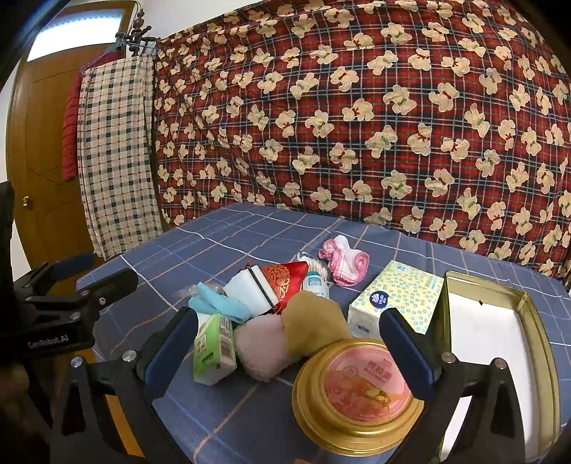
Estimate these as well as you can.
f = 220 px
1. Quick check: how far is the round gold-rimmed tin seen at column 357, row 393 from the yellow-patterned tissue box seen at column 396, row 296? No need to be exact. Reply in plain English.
I get 132 millimetres.
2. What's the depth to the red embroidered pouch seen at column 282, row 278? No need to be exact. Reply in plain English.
Maybe 272 millimetres.
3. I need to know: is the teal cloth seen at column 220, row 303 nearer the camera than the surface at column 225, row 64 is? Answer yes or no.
Yes.
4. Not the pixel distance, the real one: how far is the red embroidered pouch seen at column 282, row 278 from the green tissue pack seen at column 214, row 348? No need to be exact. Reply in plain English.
~123 millimetres
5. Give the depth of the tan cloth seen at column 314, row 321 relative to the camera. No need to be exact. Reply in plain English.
Roughly 209 millimetres.
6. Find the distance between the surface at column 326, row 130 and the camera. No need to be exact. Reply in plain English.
It's 474 millimetres away.
